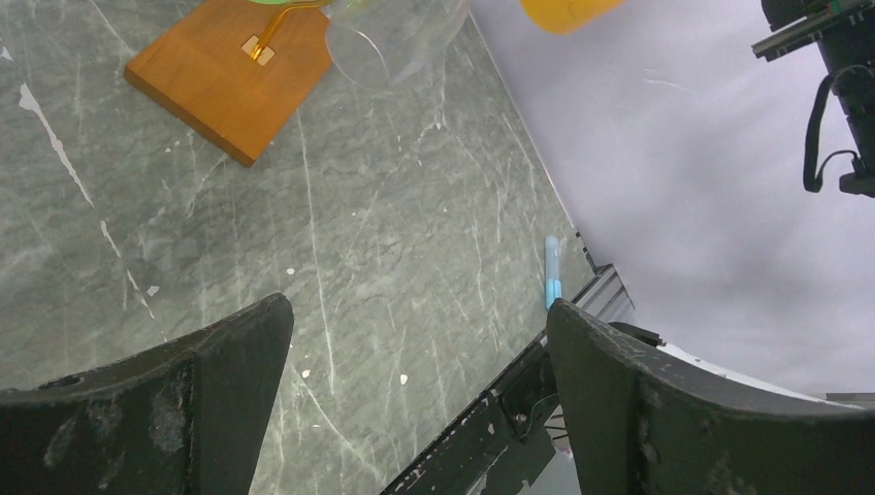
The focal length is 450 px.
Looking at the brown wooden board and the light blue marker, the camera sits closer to the brown wooden board.
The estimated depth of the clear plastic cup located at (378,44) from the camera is 279 mm.
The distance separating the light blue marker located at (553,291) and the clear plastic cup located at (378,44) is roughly 460 mm.
